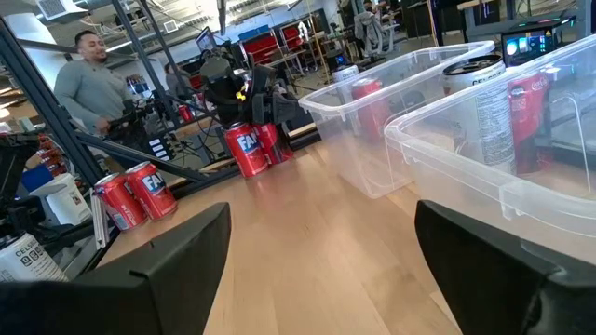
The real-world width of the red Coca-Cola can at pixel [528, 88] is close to 39 mm.
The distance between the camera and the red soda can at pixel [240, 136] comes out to 656 mm.
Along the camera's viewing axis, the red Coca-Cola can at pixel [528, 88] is 292 mm out.
